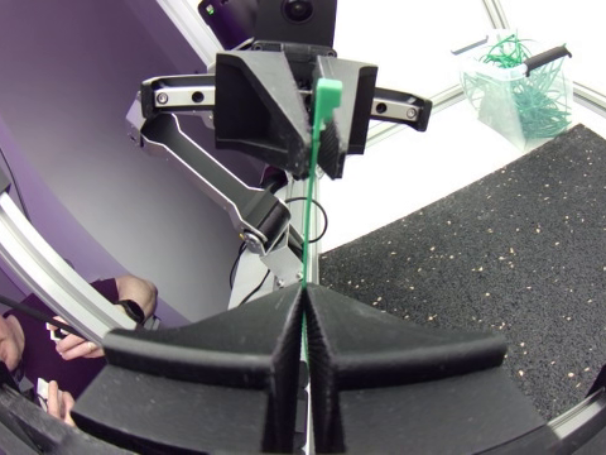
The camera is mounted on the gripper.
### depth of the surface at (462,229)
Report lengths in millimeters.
I'd say 376 mm.

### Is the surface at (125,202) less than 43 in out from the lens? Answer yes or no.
No.

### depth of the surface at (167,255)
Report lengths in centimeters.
The surface at (167,255) sits about 153.3 cm away.

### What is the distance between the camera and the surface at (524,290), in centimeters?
It's about 25.6 cm away.

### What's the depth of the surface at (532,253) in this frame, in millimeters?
277 mm, roughly.

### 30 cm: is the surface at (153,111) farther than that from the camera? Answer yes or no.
No.

